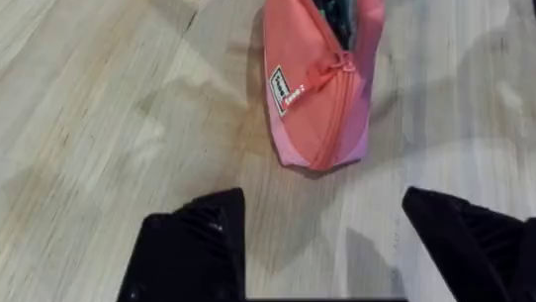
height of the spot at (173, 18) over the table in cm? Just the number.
0.0
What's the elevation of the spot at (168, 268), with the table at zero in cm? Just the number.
19.0
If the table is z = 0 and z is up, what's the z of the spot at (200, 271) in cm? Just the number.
19.2
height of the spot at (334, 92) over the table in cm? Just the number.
7.4
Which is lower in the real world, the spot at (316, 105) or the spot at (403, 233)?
spot at (403, 233)
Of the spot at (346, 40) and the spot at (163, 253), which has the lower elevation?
spot at (346, 40)
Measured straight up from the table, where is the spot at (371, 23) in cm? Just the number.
8.6
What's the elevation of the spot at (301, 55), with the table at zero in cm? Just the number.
7.0
